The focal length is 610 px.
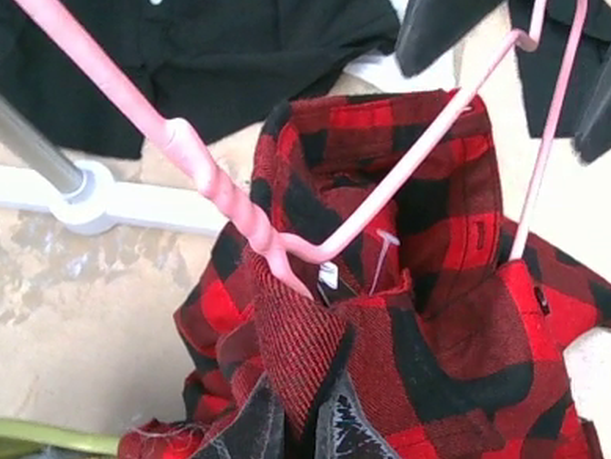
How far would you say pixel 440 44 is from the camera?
224mm

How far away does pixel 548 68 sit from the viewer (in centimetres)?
53.5

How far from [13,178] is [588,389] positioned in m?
0.494

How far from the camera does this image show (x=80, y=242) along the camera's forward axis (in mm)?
525

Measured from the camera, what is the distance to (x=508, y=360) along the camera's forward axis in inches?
7.72

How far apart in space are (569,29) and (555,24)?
0.043 ft

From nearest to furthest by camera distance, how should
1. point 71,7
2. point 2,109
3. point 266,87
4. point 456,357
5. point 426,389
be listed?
point 426,389 → point 456,357 → point 2,109 → point 266,87 → point 71,7

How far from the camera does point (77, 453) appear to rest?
1.130 feet

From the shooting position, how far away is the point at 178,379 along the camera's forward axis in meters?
0.471

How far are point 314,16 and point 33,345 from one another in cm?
35.5

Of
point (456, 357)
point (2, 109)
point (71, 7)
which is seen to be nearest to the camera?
point (456, 357)

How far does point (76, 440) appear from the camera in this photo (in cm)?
29.4

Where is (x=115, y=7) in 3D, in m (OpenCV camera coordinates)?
(-0.170, -0.198, 0.576)

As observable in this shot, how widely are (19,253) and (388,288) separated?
428mm

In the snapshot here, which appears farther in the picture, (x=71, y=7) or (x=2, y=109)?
(x=71, y=7)

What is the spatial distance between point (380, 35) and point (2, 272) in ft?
1.217

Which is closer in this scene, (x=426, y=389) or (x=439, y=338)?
(x=426, y=389)

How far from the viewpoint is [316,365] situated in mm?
112

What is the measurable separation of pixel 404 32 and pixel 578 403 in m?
0.335

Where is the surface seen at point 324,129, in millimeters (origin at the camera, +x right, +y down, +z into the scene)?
(6, -30, 191)

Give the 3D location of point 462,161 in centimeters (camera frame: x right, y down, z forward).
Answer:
(5.5, -2.3, 21.1)

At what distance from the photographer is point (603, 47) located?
1.750 ft

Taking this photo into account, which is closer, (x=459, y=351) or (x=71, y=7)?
(x=459, y=351)
